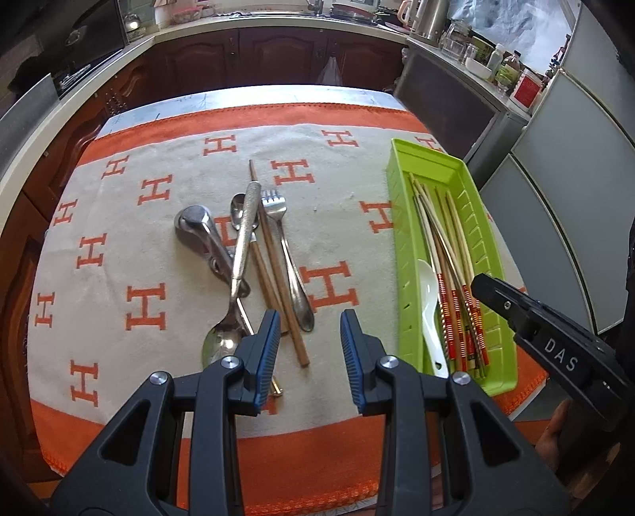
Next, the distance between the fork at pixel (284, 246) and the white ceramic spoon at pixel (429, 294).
around 14.9 cm

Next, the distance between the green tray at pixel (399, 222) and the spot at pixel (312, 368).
around 16.5 cm

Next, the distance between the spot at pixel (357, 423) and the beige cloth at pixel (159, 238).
around 25.7 cm

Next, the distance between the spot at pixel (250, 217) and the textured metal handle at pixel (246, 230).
around 1.5 cm

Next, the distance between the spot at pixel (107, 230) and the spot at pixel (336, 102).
around 43.6 cm

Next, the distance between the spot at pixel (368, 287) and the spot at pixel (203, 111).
around 38.8 cm

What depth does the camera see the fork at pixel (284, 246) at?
around 23.3 cm

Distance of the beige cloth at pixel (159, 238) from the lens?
around 22.1 cm

